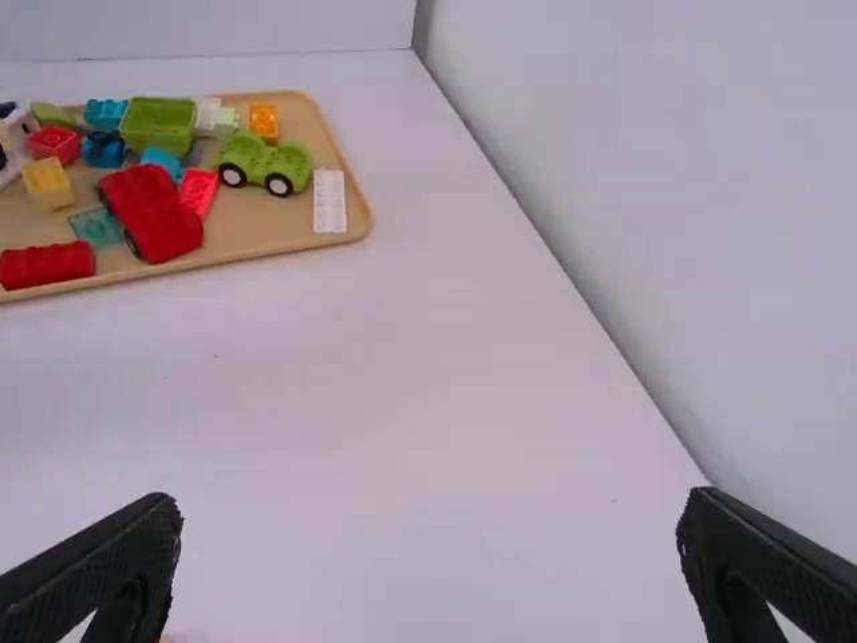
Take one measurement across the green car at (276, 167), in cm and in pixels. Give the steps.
Real size: about 9.1 cm
Endpoints: (219, 154), (309, 175)
Size in pixels = sqrt((309 - 219)^2 + (175 - 154)^2) = 92 px
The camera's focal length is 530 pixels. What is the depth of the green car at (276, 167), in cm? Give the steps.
Depth = focal length * real size / size in pixels = 530 * 9.1 / 92 = 52.4 cm
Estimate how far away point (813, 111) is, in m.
0.327
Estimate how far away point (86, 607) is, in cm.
7.0
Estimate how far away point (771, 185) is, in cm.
36.0
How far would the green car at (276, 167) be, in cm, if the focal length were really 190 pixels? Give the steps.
Depth = focal length * real size / size in pixels = 190 * 9.1 / 92 = 18.8 cm
